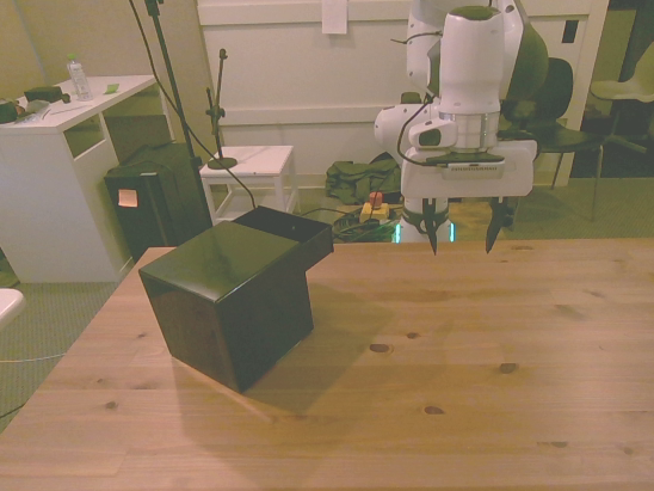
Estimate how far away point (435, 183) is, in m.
0.70
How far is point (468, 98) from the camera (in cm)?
62.5
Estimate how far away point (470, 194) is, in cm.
70.5
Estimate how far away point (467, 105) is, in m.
0.63
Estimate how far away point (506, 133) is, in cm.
67.5
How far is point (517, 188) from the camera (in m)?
0.69
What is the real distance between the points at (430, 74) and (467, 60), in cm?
8.8
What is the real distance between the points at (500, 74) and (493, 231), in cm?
22.8
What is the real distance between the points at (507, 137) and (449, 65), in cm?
13.7
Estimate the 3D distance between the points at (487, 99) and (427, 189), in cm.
14.8
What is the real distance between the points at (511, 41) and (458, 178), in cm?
20.8
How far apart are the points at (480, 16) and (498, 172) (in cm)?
20.7
